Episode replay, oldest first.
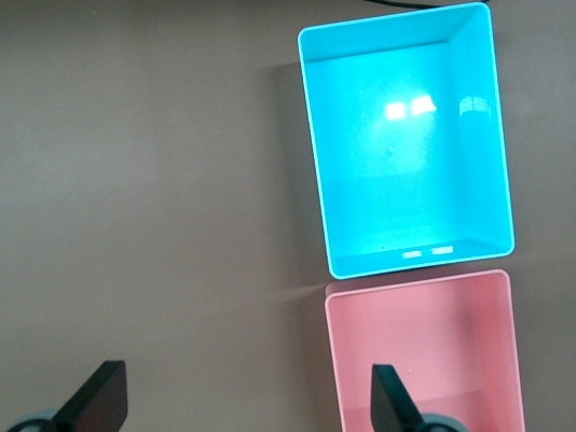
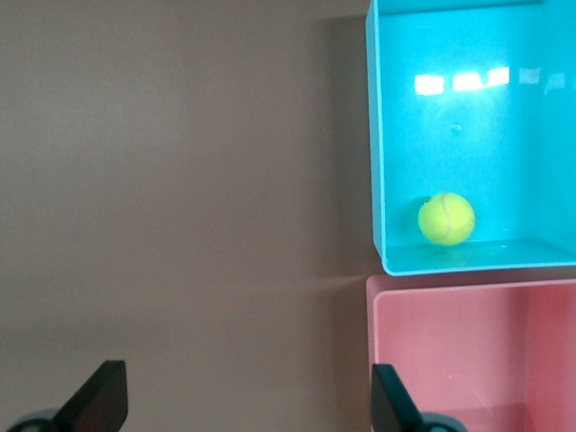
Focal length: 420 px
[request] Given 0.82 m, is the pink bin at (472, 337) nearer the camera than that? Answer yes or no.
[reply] yes
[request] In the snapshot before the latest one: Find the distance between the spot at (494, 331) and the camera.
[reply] approximately 0.59 m
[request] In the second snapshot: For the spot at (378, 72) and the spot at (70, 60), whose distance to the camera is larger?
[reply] the spot at (70, 60)
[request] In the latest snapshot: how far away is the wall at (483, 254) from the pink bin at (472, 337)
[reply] approximately 0.13 m
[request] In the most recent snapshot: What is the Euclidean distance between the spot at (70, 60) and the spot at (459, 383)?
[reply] approximately 0.68 m
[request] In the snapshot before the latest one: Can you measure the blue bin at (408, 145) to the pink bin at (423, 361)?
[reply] approximately 0.33 m
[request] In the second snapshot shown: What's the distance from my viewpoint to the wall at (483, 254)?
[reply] approximately 0.52 m
